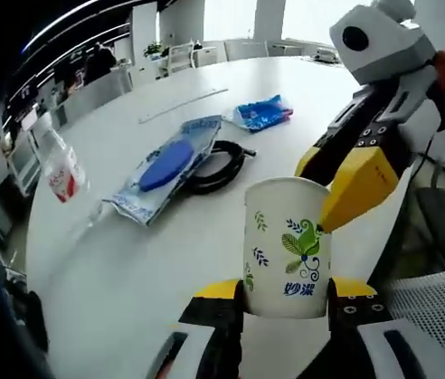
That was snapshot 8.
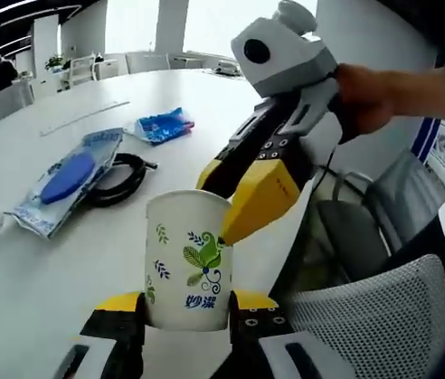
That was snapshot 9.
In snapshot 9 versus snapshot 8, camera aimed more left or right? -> Right
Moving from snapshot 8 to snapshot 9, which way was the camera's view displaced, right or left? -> Right
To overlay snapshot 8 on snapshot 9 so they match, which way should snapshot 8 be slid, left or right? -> Left
